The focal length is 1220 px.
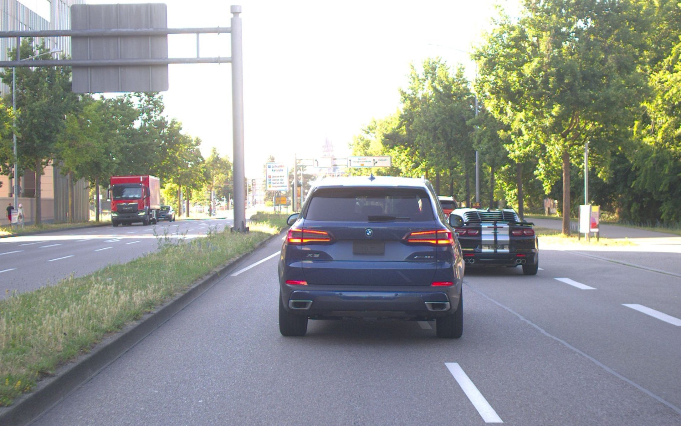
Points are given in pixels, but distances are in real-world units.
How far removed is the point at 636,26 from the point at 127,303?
32.7 metres

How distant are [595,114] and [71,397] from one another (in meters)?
34.8

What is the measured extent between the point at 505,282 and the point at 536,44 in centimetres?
2267

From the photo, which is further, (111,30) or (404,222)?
(111,30)

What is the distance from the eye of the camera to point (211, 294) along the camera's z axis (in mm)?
18796

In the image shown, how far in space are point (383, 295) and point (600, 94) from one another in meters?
31.0

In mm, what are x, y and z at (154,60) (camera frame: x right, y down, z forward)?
(-6267, -5108, 41229)

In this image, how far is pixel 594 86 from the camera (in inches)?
1642

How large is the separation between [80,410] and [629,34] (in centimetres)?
3667

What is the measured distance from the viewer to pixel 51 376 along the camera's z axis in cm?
890

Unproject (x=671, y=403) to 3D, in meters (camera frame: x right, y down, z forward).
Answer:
(2.47, 1.41, 9.11)

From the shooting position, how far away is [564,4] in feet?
141

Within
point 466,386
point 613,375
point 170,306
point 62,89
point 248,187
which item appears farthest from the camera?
point 62,89

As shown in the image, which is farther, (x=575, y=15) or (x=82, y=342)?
(x=575, y=15)

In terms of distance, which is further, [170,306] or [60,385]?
[170,306]

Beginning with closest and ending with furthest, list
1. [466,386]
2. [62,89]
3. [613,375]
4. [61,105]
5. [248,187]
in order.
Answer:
[466,386]
[613,375]
[248,187]
[61,105]
[62,89]

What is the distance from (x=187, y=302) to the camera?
52.1 feet

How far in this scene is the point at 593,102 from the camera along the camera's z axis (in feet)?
136

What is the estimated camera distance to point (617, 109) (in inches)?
1608

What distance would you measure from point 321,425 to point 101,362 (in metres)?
2.73

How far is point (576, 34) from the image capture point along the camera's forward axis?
42380 mm

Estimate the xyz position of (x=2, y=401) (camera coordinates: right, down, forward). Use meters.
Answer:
(-2.12, 1.17, 7.65)

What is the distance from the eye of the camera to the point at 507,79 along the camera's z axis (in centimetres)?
4260
